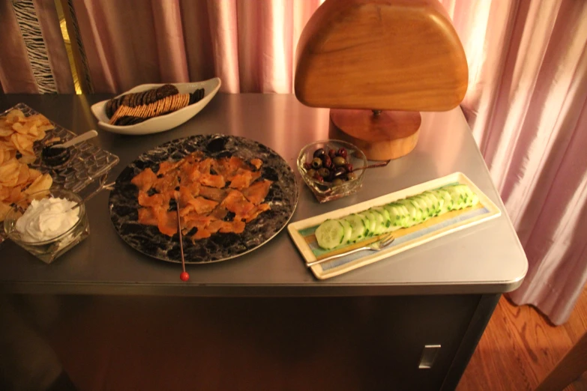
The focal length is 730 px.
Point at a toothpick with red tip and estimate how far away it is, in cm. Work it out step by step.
Pixel: (181, 245)
Opposite edges: (176, 193), (184, 280)
Size in the image = √((184 - 176)² + (280 - 193)²) = 87 px
Actual size ≈ 13.5 cm
Depth = focal length × actual size / size in the image = 730 × 13.5 / 87 = 113.3 cm
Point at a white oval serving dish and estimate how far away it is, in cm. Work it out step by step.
Pixel: (160, 119)
Opposite edges: (99, 126), (217, 91)
Size in the image = √((217 - 99)² + (126 - 91)²) = 123 px
Actual size ≈ 23.8 cm
Depth = focal length × actual size / size in the image = 730 × 23.8 / 123 = 141.3 cm
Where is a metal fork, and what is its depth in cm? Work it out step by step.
Pixel: (368, 246)
Opposite edges: (306, 265), (394, 239)
Size in the image = √((394 - 306)² + (265 - 239)²) = 92 px
Actual size ≈ 15.0 cm
Depth = focal length × actual size / size in the image = 730 × 15.0 / 92 = 119.0 cm
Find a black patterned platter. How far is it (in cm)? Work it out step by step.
Pixel: (217, 240)
Opposite edges: (110, 216), (296, 186)
Size in the image = √((296 - 110)² + (216 - 186)²) = 188 px
Actual size ≈ 31.7 cm
Depth = focal length × actual size / size in the image = 730 × 31.7 / 188 = 123.1 cm
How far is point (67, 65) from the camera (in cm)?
154.3
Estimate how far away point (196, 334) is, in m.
1.273
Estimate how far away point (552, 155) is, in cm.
158.1
